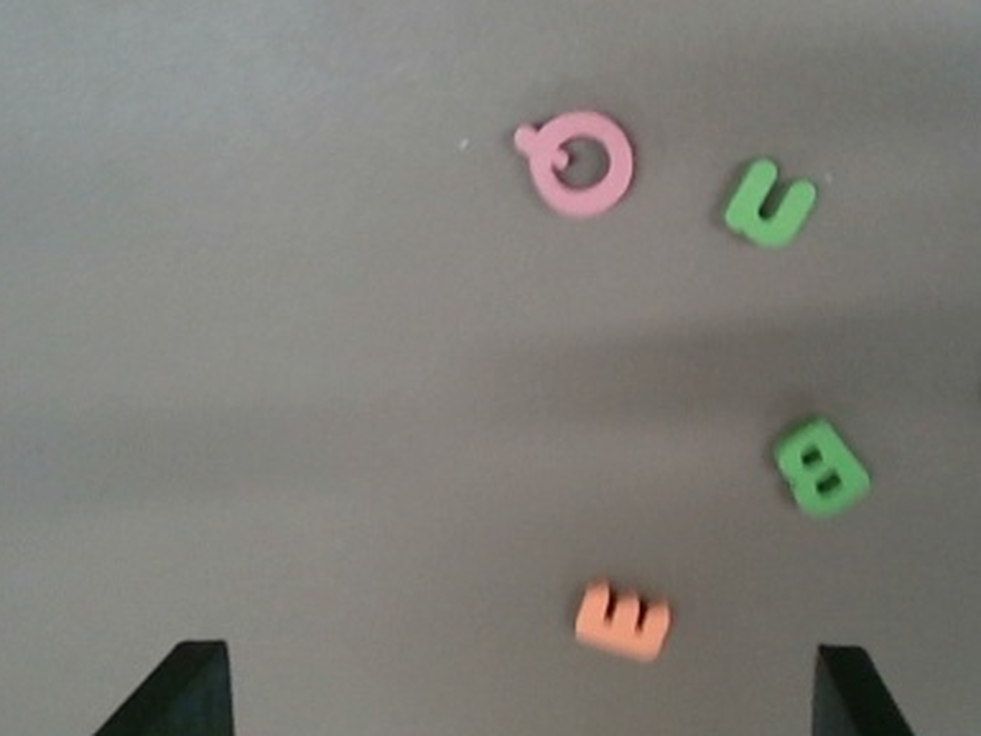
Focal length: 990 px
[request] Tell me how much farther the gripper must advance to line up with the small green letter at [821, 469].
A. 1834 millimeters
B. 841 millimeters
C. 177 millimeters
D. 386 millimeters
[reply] C
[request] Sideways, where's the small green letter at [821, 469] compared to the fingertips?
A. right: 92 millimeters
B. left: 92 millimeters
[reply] A
